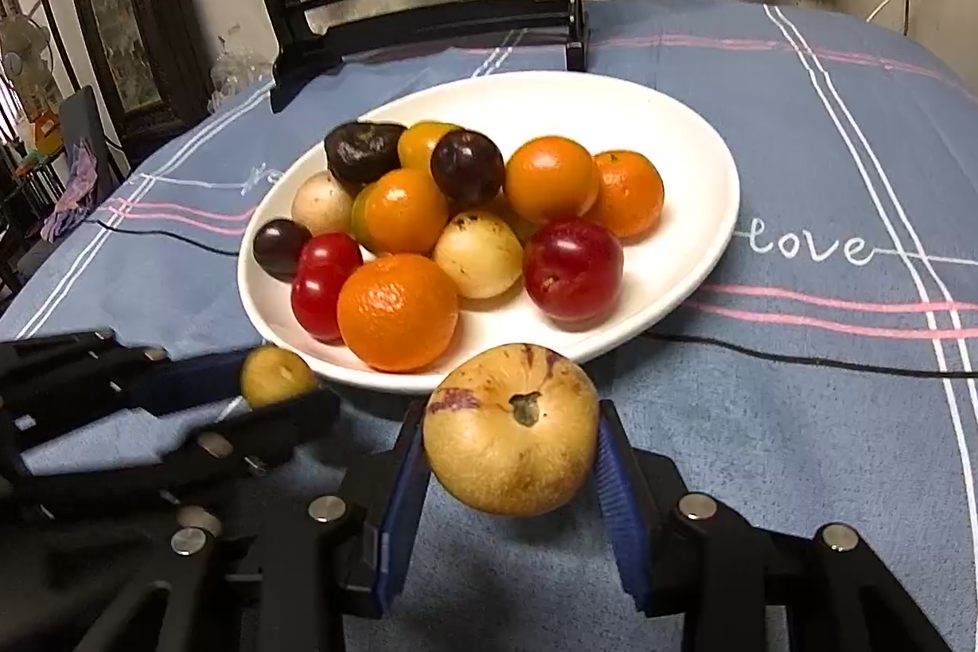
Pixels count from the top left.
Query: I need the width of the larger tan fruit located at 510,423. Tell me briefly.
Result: I'd say 38 millimeters.
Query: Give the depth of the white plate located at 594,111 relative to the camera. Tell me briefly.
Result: 296 millimeters, roughly.
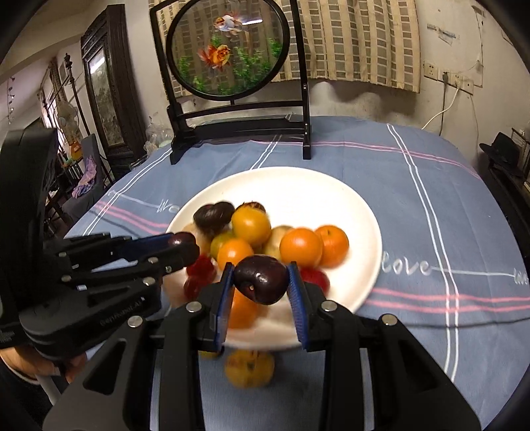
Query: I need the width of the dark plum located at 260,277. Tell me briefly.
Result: I'd say 30 millimeters.
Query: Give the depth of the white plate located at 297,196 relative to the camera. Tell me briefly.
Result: 289 millimeters, roughly.
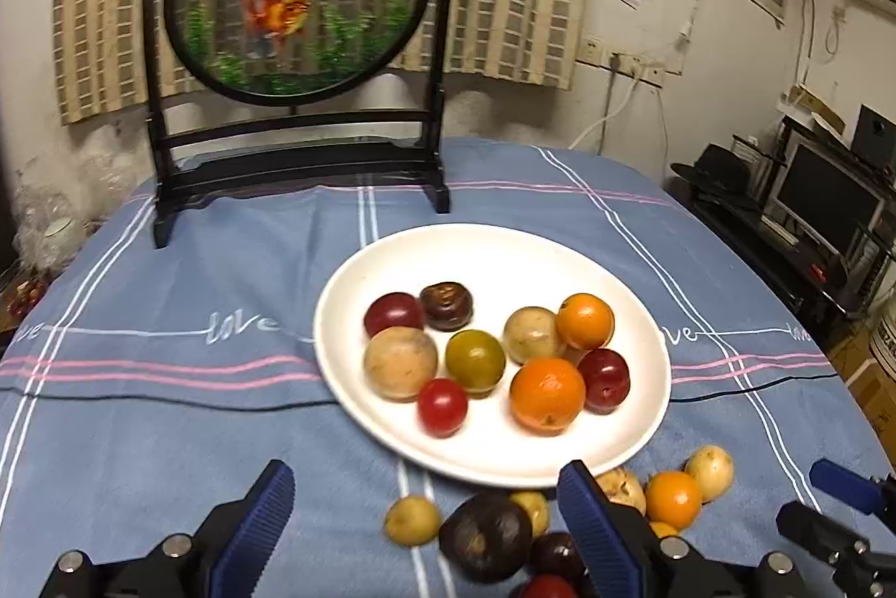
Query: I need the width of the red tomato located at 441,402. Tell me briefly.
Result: I'd say 28 millimeters.
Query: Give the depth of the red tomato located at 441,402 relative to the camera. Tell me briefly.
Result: 226 millimeters, roughly.
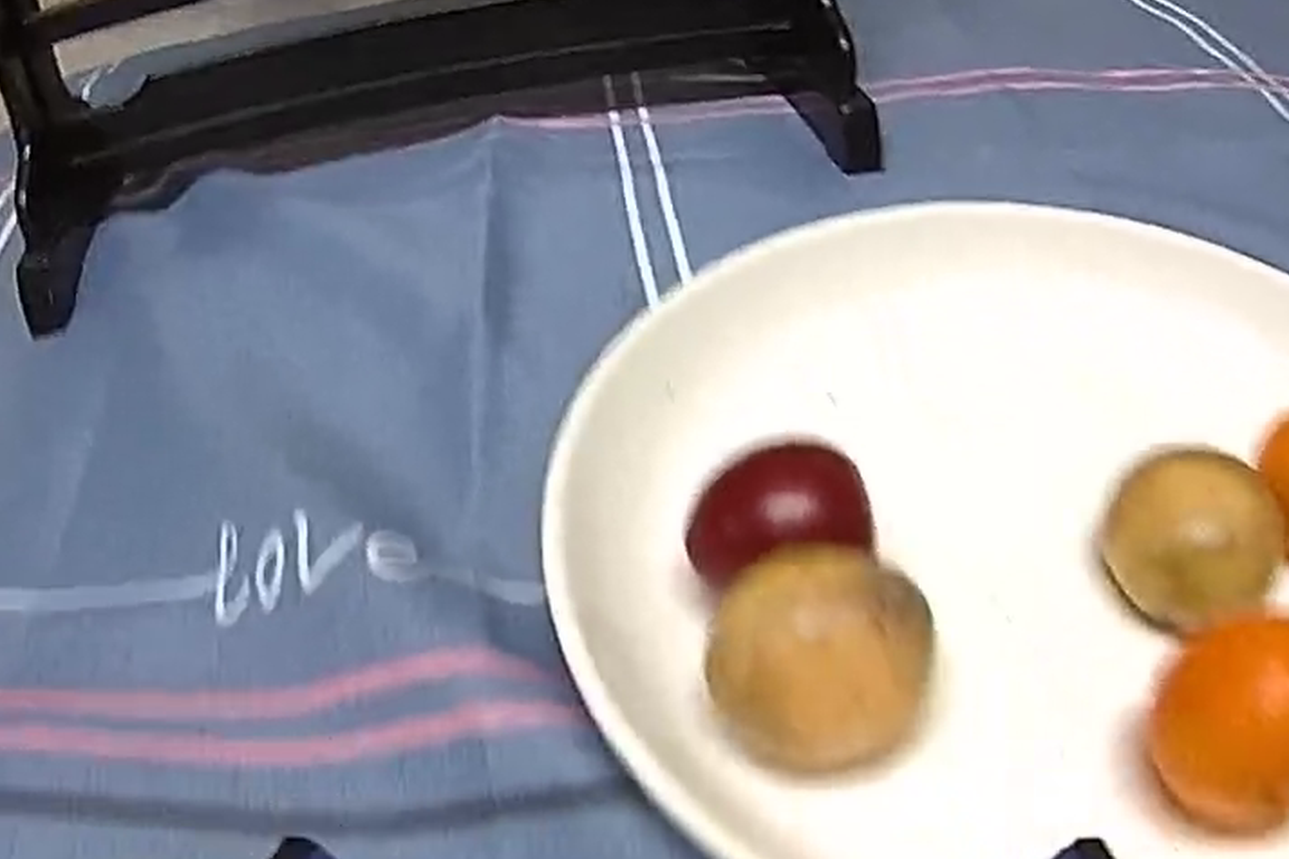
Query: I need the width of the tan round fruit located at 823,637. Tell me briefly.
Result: I'd say 43 millimeters.
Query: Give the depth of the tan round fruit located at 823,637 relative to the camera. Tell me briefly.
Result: 205 millimeters, roughly.
